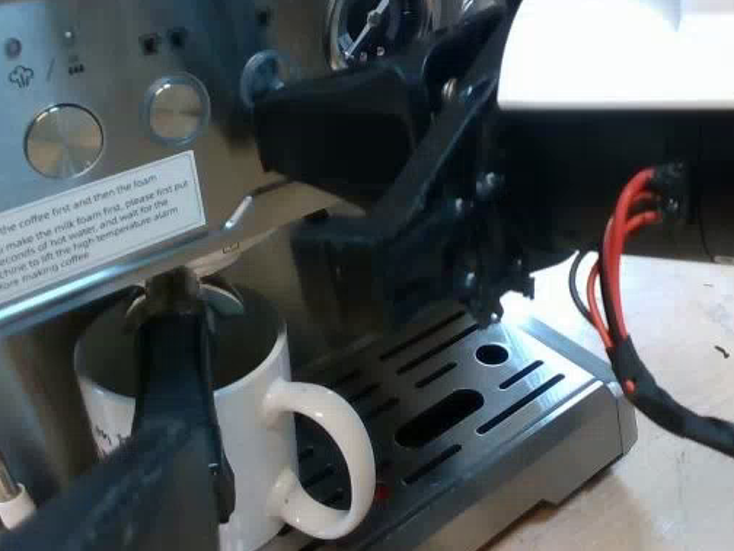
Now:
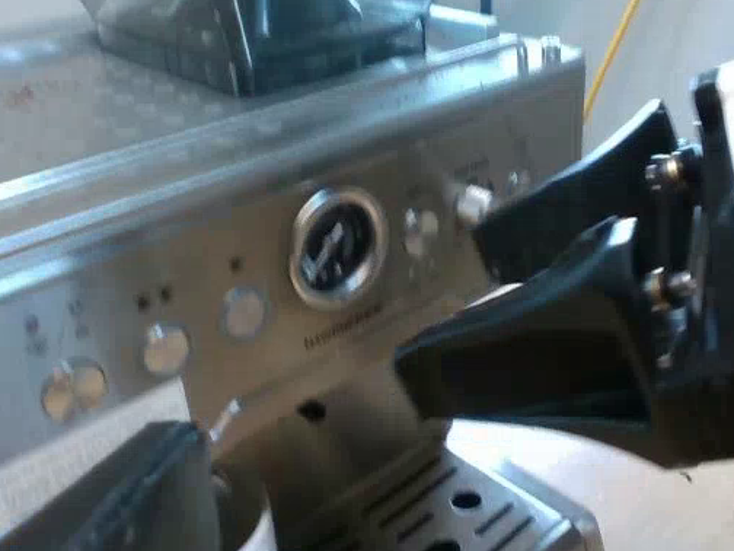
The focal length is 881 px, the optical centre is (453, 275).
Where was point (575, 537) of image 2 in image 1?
[607, 397]
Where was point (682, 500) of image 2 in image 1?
[717, 377]
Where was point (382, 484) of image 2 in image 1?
[404, 331]
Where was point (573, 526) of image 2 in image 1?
[605, 387]
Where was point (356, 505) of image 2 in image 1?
[375, 348]
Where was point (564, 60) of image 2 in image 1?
out of view
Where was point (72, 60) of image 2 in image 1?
out of view
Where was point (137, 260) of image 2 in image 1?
out of view
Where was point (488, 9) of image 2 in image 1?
out of view
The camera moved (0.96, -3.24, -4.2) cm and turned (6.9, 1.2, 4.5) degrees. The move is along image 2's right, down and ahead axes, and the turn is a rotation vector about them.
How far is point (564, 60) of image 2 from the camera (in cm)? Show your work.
Same point in image 1: out of view, so can't triangulate
Depth by eye ≈ 39.6 cm
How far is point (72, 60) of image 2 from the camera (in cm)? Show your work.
Same point in image 1: out of view, so can't triangulate
Depth by eye ≈ 40.3 cm
